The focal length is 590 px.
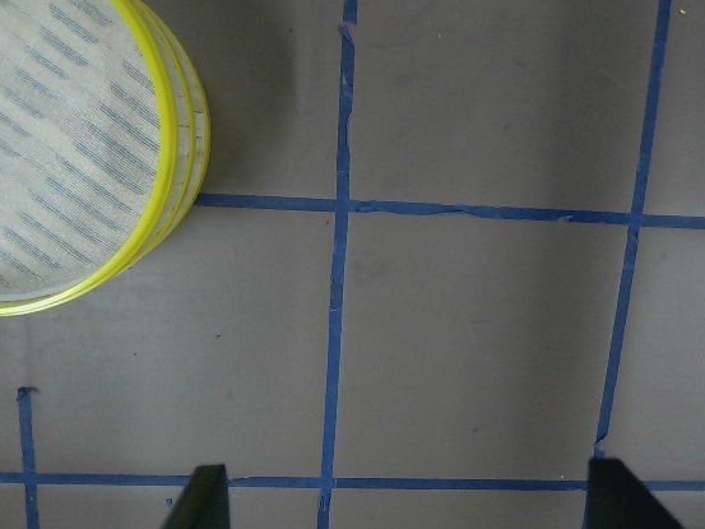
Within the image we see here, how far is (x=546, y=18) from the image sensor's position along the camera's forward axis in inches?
17.17

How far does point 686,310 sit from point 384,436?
10.81 inches

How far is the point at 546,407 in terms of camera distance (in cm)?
50.5

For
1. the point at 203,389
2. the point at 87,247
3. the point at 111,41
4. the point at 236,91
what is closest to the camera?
the point at 111,41

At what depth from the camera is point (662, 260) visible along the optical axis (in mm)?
482

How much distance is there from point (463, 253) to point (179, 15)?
0.275 m

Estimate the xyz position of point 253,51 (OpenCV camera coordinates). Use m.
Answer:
(-0.072, -0.155, 0.431)

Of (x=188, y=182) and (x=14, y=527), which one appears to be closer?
(x=188, y=182)

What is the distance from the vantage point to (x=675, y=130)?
1.506 feet

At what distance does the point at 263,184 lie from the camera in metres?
0.452

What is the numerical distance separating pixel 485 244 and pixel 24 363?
0.377 metres

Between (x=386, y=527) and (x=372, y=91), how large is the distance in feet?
1.210

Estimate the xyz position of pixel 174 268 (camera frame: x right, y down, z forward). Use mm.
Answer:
(-138, 3, 462)

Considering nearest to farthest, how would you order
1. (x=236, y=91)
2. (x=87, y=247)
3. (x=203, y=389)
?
(x=87, y=247) → (x=236, y=91) → (x=203, y=389)

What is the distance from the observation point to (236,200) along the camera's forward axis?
17.83 inches

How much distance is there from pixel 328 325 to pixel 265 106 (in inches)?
6.96

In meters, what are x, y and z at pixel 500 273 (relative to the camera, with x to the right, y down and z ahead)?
(0.119, 0.007, 0.477)

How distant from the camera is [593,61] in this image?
445mm

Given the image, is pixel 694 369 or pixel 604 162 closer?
pixel 604 162

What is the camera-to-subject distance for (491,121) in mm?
451

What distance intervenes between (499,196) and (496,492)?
0.852 ft

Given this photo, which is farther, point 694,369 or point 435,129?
point 694,369

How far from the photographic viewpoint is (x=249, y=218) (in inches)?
17.98
